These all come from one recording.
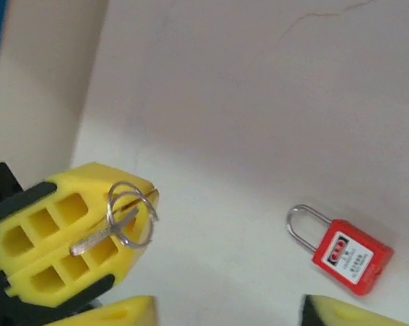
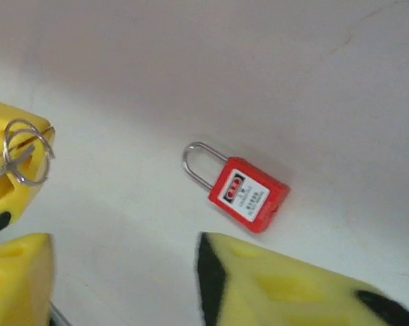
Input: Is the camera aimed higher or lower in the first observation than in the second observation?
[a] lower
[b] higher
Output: [b]
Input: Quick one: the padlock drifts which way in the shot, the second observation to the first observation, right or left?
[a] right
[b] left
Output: [a]
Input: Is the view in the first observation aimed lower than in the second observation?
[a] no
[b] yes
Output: [a]
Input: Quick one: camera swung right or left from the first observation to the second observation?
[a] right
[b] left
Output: [a]
